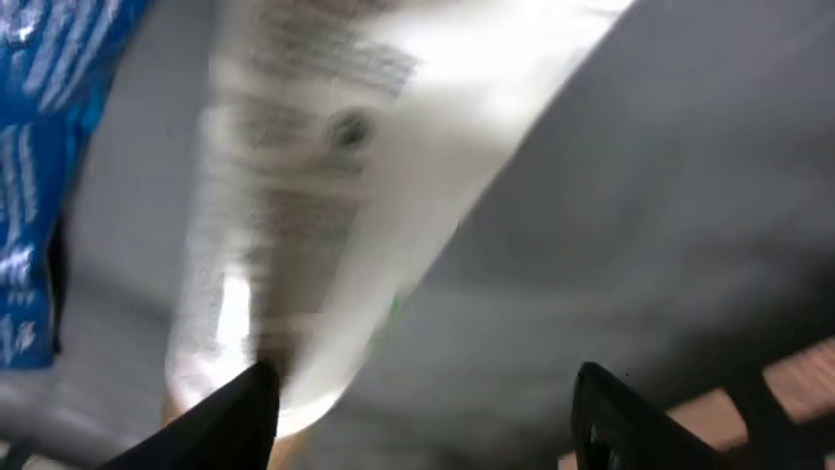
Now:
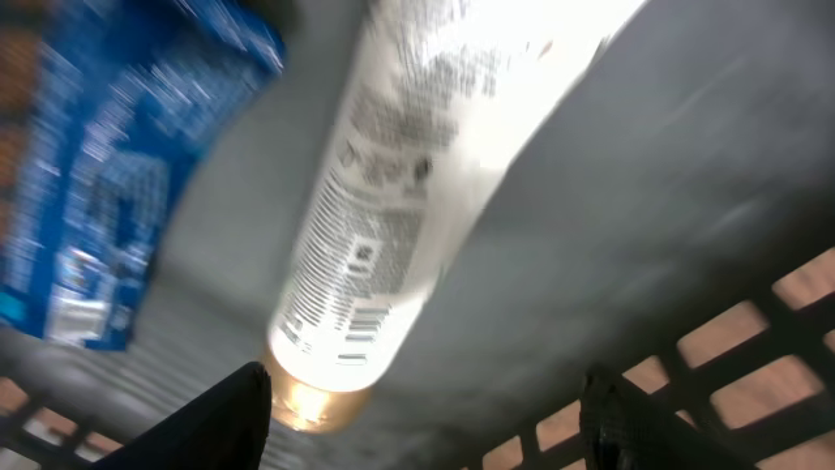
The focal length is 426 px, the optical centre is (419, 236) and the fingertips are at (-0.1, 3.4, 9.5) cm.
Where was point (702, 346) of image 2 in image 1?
[798, 376]
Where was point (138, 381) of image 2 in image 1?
[82, 397]
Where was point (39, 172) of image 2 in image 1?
out of view
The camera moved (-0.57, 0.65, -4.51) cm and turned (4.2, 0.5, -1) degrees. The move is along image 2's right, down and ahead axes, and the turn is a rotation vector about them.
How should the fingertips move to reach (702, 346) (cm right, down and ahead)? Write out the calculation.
In image 1: (798, 376)
Lens distortion: small
Without the rotation = (798, 376) rotated by (-4.2, -0.5, 1) degrees = (799, 417)
Disparity in x = 799 − 702 = 97 px
Pixels from centre = 799 − 419 = 380 px
Depth = (focal length × move right − pixels from centre × move ahead) / disparity = (426 × (-0.57) − 380 × (-4.51)) / 97 = (-242.82 − (-1713.8)) / 97 = 1470.98 / 97 = 15.2 cm
Right of the camera ≈ 10.3 cm
Down from the camera ≈ 4.0 cm
From the fingertips = (right, down, depth) − fingertips = (10.3, 4.0, 15.2) − (-0.1, 3.4, 9.5) = (10.4, 0.6, 5.7) cm
Is that point where the fingertips would close? no
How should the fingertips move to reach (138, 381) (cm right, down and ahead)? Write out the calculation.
In image 1: (82, 397)
Lens distortion: small
Without the rotation = (82, 397) rotated by (-4.2, -0.5, 1) degrees = (62, 429)
Disparity in x = 62 − 138 = -76 px
Pixels from centre = 62 − 419 = -357 px
Depth = (focal length × move right − pixels from centre × move ahead) / disparity = (426 × (-0.57) − (-357) × (-4.51)) / (-76) = (-242.82 − 1610.07) / (-76) = -1852.89 / (-76) = 24.4 cm
Right of the camera ≈ -16.3 cm
Down from the camera ≈ 8.4 cm
From the fingertips = (right, down, depth) − fingertips = (-16.3, 8.4, 24.4) − (-0.1, 3.4, 9.5) = (-16.2, 5.0, 14.9) cm
Is that point where the fingertips would close? no
